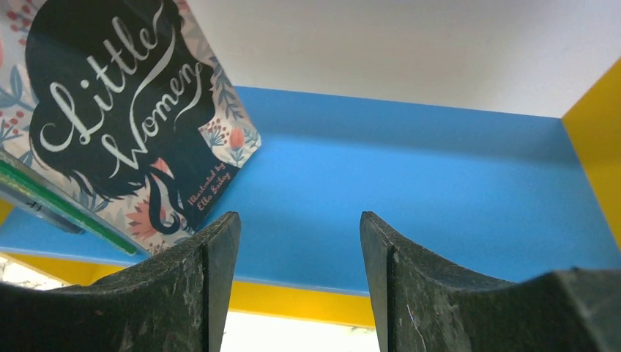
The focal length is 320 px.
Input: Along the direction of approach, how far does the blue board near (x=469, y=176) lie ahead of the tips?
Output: 0.100 metres
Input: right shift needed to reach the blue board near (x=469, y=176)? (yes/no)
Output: yes
